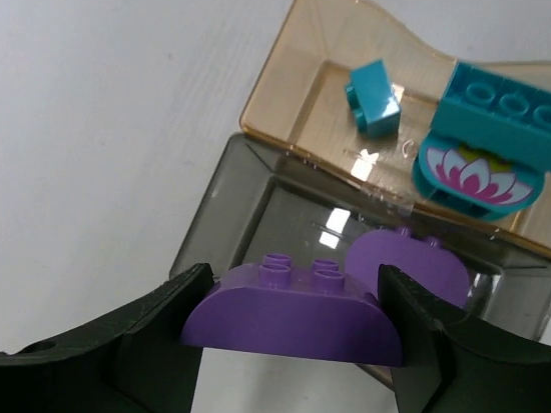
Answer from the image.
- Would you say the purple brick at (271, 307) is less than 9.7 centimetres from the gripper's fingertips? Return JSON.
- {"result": true}
